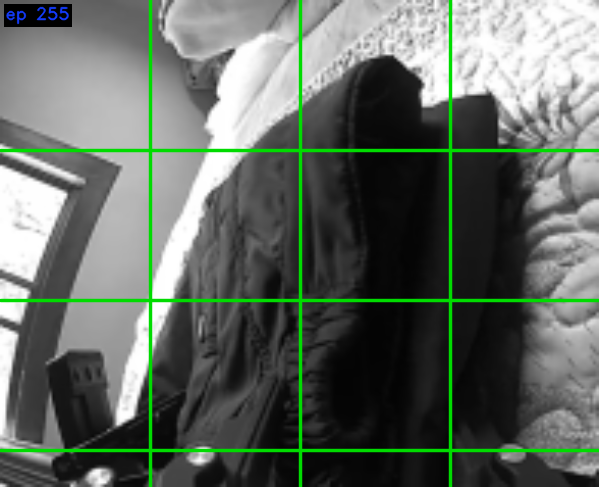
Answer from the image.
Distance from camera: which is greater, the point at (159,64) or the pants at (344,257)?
the point at (159,64)

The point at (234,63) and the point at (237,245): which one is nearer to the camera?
the point at (237,245)

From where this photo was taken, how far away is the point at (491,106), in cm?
approximately 14.6 cm

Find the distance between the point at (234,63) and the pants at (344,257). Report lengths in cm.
approximately 122.5 cm

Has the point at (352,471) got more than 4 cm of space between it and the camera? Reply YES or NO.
YES

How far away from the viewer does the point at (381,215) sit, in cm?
approximately 11.6 cm

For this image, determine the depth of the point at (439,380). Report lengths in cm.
approximately 9.2 cm

